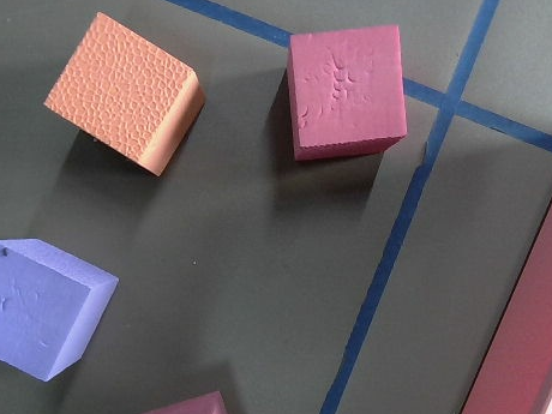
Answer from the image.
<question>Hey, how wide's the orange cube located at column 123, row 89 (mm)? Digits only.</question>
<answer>77</answer>
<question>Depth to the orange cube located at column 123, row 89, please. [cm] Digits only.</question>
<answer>30.2</answer>
